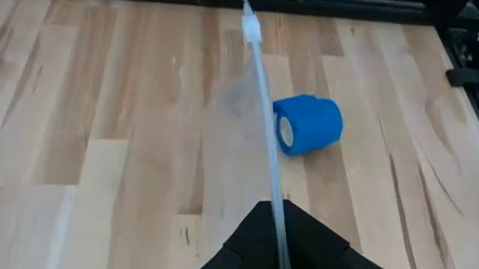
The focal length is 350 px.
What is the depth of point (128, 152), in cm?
35.1
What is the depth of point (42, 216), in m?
0.31
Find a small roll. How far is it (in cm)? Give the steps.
Pixel: (308, 114)
Endpoints: (301, 94), (315, 149)
Size in pixels = √((315 − 301)² + (149 − 94)²) = 57 px
Actual size ≈ 5.7 cm
Distance = focal length × actual size / size in pixels = 350 × 5.7 / 57 = 35.0 cm
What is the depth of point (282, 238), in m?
0.08
